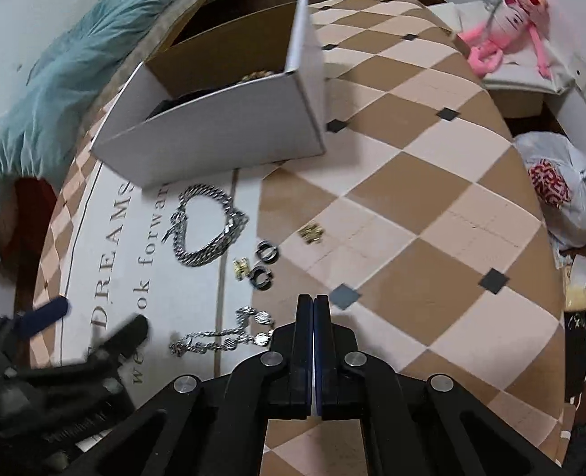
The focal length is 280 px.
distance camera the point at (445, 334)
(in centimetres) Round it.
It's 12 cm away.
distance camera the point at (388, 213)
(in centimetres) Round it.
It's 15 cm away.
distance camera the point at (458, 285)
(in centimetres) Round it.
It's 12 cm away.
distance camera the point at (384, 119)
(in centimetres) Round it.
It's 18 cm away.
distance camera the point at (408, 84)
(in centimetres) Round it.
It's 18 cm away.
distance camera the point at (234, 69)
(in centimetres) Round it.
It's 23 cm away.
